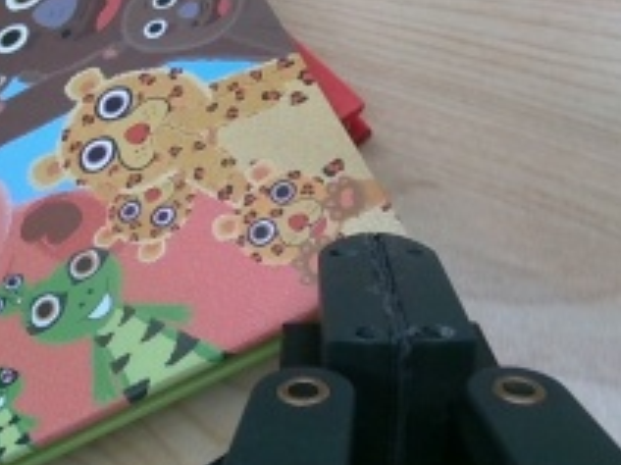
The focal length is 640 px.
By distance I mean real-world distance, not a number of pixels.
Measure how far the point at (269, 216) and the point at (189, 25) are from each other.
Approx. 7.3 cm
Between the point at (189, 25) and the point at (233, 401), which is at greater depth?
The point at (189, 25)
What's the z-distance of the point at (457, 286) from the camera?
Approx. 12.6 cm
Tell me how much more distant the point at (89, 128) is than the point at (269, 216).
Approx. 3.9 cm
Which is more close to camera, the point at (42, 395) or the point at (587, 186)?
The point at (42, 395)
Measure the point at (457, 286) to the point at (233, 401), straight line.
Approx. 4.9 cm
